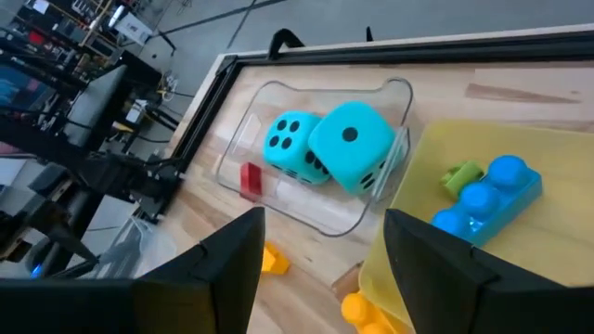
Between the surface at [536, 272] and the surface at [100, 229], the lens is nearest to the surface at [536, 272].
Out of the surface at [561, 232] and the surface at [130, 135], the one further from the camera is the surface at [130, 135].
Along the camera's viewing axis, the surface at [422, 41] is 41.6 centimeters out.
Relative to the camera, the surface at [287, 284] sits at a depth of 40.7 centimeters.
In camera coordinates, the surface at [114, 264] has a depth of 67.1 centimeters.
